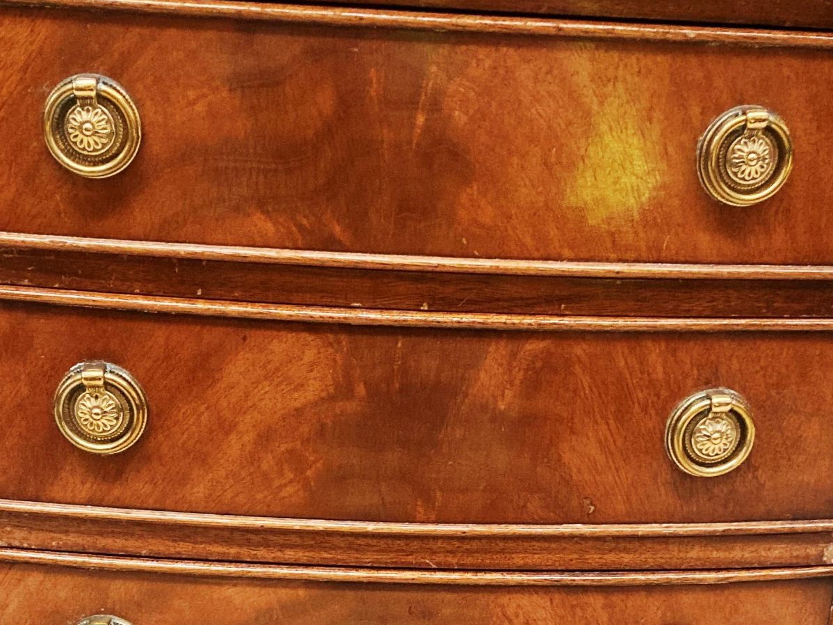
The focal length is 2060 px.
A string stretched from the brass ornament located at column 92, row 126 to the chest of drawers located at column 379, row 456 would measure 20cm.
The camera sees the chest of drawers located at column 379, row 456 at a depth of 95cm.
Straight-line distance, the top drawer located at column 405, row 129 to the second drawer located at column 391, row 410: 13cm.
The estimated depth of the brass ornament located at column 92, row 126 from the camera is 89cm.
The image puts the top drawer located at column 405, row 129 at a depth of 90cm.
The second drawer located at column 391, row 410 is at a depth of 95cm.
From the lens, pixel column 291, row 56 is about 89cm away.
